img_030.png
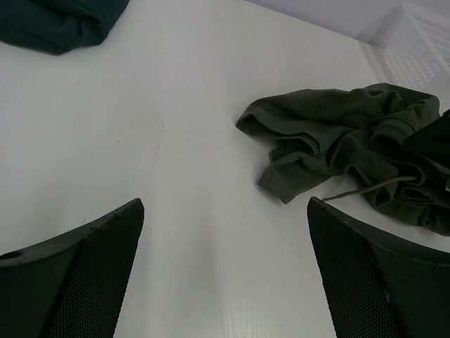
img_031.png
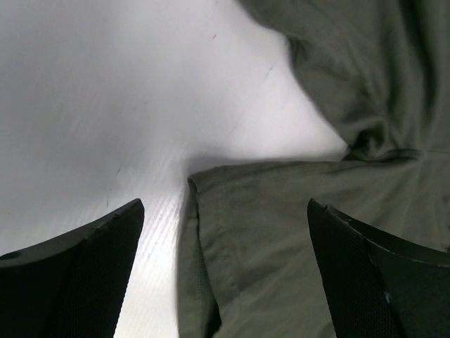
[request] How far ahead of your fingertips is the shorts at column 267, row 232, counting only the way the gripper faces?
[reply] Around 1.8 centimeters
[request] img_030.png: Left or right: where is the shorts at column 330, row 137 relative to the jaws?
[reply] Right
